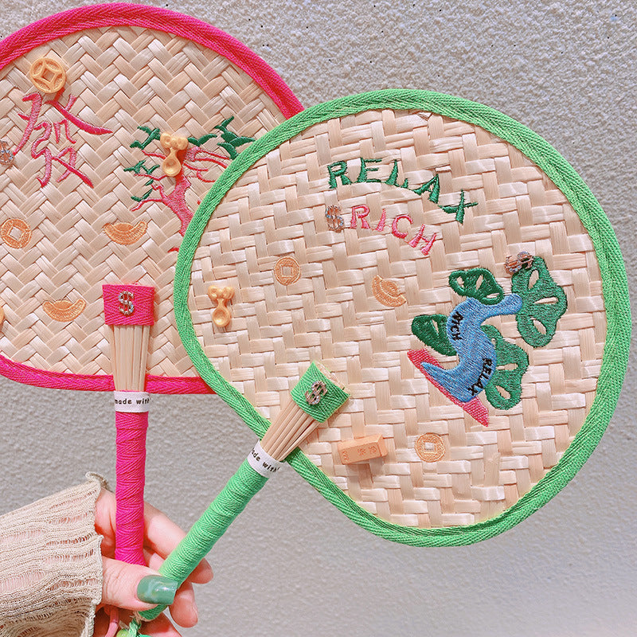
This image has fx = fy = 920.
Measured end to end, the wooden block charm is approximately 0.8 inches.
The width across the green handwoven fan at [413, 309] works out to 7.5 inches.
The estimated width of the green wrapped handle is 0.5 inches.
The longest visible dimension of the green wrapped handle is 3.3 inches.
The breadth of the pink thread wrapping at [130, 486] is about 0.5 inches.
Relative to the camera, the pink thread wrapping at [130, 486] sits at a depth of 17.0 inches.
